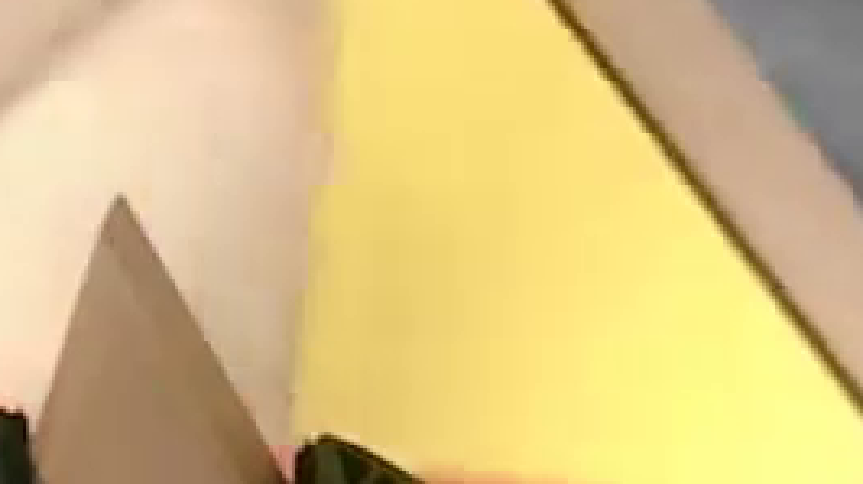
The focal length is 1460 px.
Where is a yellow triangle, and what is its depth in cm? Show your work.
Pixel: (540, 316)
Opposite edges: (298, 431), (667, 151)
Span in the image = √((667 − 298)² + (431 − 151)²) = 463 px
Actual span ≈ 4.8 cm
Distance from the camera = focal length × actual span / span in the image = 1460 × 4.8 / 463 = 15.1 cm
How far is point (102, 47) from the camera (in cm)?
14.2
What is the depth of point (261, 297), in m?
0.152
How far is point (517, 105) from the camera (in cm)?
13.9
